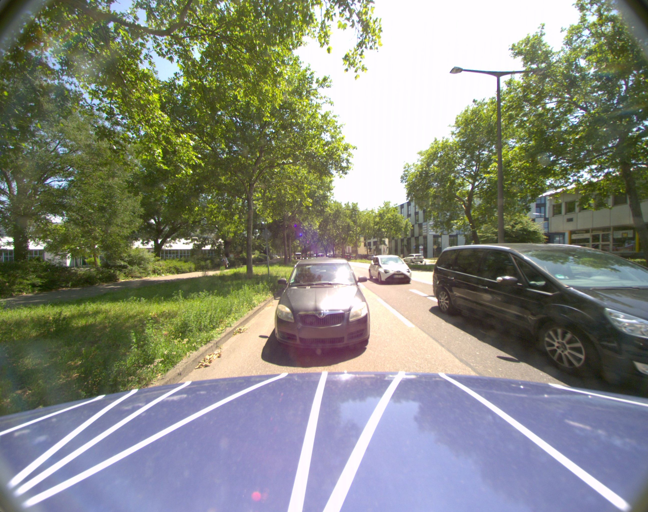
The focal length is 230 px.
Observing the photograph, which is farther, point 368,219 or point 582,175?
point 368,219

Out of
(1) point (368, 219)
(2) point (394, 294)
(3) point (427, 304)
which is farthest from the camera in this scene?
(1) point (368, 219)

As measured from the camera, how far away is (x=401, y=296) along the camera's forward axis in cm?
877

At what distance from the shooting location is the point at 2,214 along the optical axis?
1222cm

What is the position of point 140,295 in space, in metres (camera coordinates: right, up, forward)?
(-6.97, -1.38, 8.56)

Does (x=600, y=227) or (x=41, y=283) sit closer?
(x=41, y=283)

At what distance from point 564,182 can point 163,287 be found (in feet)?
89.6

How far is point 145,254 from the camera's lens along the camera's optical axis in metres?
16.2

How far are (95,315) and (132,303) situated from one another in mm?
1343

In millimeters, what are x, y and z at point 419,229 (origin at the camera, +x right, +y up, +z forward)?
(27720, 8637, 66993)

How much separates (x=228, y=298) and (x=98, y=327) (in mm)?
3236

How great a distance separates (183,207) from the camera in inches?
478

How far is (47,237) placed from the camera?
47.0ft

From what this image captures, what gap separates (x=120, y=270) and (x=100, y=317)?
449 inches

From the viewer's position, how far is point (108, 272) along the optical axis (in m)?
13.1

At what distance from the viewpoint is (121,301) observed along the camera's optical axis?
7400 millimetres

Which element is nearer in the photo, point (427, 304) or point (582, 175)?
point (427, 304)

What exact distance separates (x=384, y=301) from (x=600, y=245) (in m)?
32.0

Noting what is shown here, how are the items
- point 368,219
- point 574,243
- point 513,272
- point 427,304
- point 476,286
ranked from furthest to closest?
1. point 368,219
2. point 574,243
3. point 427,304
4. point 513,272
5. point 476,286

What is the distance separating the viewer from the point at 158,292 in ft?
31.5

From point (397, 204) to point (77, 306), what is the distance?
2684 inches

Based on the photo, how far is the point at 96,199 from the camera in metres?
10.9

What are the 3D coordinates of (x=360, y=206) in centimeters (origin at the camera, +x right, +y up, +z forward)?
(889, 1308, 5723)
